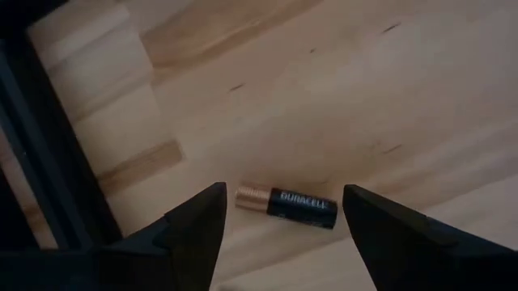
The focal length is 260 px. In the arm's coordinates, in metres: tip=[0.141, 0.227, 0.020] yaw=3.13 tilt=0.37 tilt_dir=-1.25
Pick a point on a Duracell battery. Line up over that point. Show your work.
Duracell battery: at (312, 210)
Spot straight below the gripper: (286, 185)
Error right in the picture ≈ 0.012 m
Error up in the picture ≈ -0.011 m
Picture right, in the arm's axes = (cos(yaw), sin(yaw)) = (cos(3.13), sin(3.13)) = (-1.000, 0.012)
Picture up, in the arm's axes = (-sin(yaw), cos(yaw)) = (-0.012, -1.000)
Move = error right * picture right + error up * picture up = 0.012 * (-1.000, 0.012) + (-0.011) * (-0.012, -1.000) = (-0.012, 0.011) m
New position = tip + move = (0.141, 0.227) + (-0.012, 0.011) = (0.129, 0.238) m
Length of the move = sqrt((-0.012)^2 + 0.011^2) = 0.016 m
Lined up before the move (within 0.02 m)? 0.016 < 0.02, so yes
